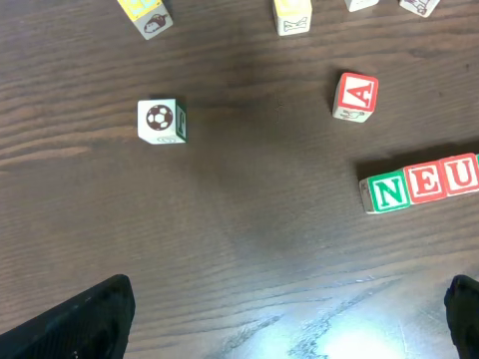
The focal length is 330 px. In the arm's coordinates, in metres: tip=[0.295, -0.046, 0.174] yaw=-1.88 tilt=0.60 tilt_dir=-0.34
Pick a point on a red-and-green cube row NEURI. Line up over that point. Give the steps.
Red-and-green cube row NEURI: pixel (465, 174)
Where the gripper would land: (280, 251)
Error right in the image ≈ 0.147 m
Error up in the image ≈ 0.064 m
Image right, in the arm's axes = (cos(yaw), sin(yaw)) = (cos(-1.88), sin(-1.88)) = (-0.304, -0.953)
Image up, in the arm's axes = (-sin(yaw), cos(yaw)) = (0.953, -0.304)
Move = error right × image right + error up × image up = 0.147 × (-0.304, -0.953) + 0.064 × (0.953, -0.304) = (0.016, -0.160) m
Goal = tip + move = (0.295, -0.046) + (0.016, -0.160) = (0.311, -0.206) m
Distance to move = √(0.016² + (-0.160)²) = 0.161 m
Lined up already (within 0.02 m)? 0.161 ≥ 0.02, so no
